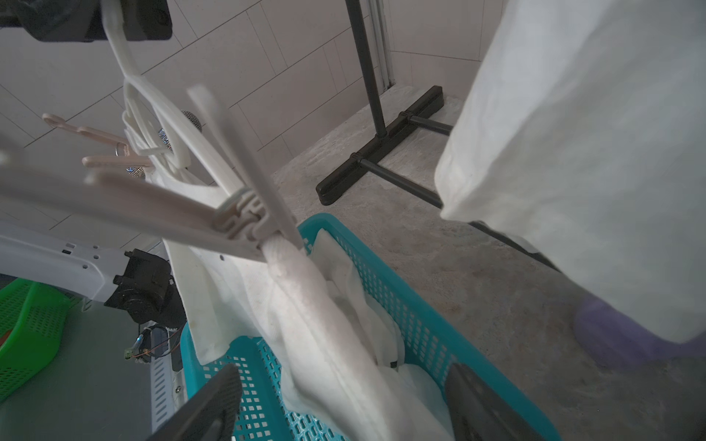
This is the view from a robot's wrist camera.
I'd like the distance from the camera to the spot at pixel (426, 348).
A) 0.483 m
B) 0.266 m
C) 0.879 m
Answer:
B
Does the camera see the spot at pixel (220, 23) from a shorter distance than the spot at pixel (261, 405)?
A) Yes
B) No
Answer:
B
Tell me the distance between the camera and the spot at pixel (560, 426).
A) 0.432 m
B) 0.247 m
C) 0.755 m
Answer:
B
Which is nearer to us in this shot, the spot at pixel (253, 425) or the spot at pixel (386, 148)?
A) the spot at pixel (253, 425)
B) the spot at pixel (386, 148)
Answer:
A
What depth would a depth sensor at the camera report for the spot at pixel (243, 409)?
A) 0.295 m
B) 0.200 m
Answer:
A
Between the spot at pixel (386, 148) and the spot at pixel (261, 405), what's the distance?
A) 0.511 m
B) 0.283 m
Answer:
A
